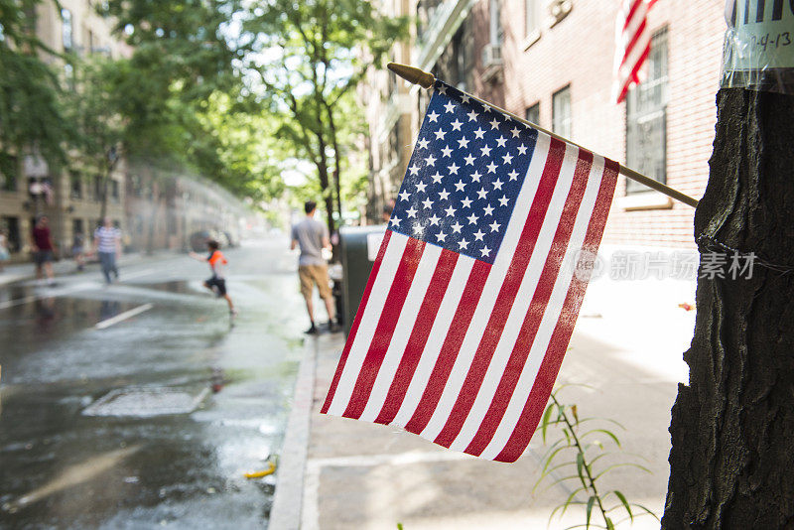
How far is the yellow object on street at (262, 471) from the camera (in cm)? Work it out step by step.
Opposite edges: (245, 477), (276, 465)
Physical span ≈ 23.4 cm
Apparent span = √((276 − 245)² + (477 − 465)²) = 33 px
Focal length ≈ 640 px
Depth = focal length × physical span / apparent span = 640 × 23.4 / 33 = 453.8 cm
